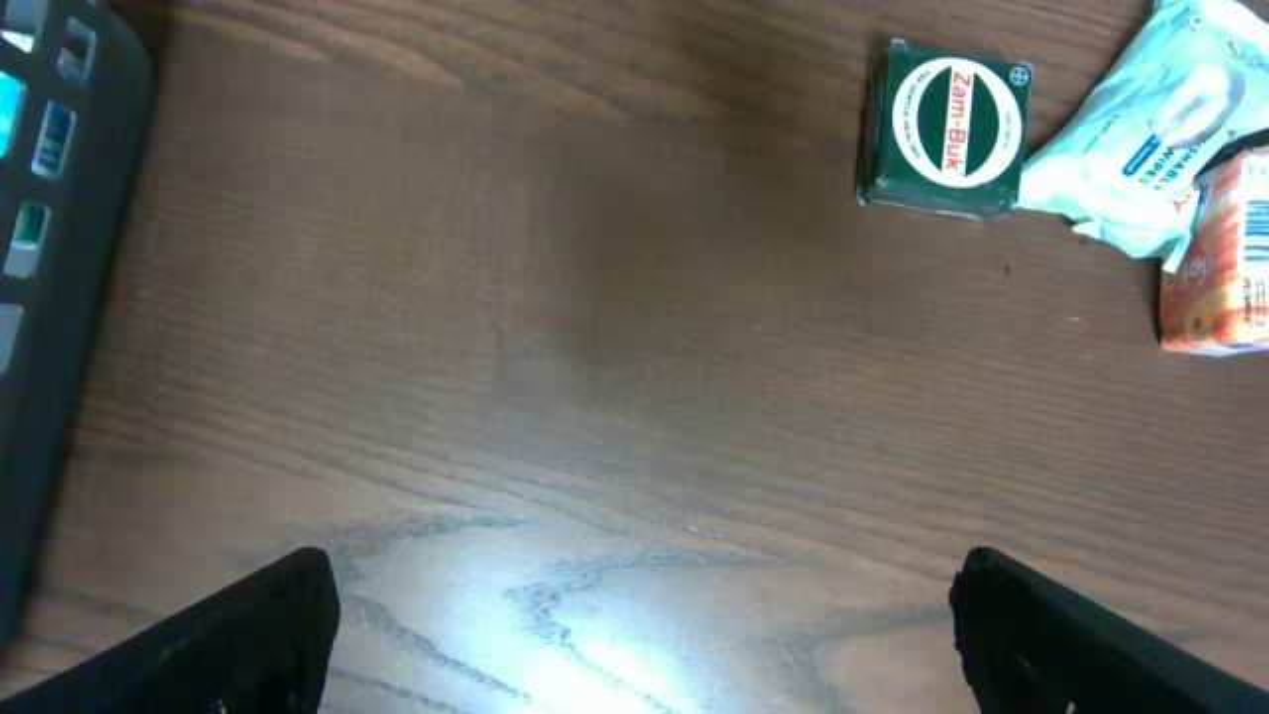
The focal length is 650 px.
> To reach the teal packet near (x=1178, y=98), which way would the green tin near (x=944, y=127) need to slide across the image, right or left?
right
> I need to know whether the green tin near (x=944, y=127) is narrow enough for fingers that open to 40 millimetres. Is it? Answer yes or no.
No.
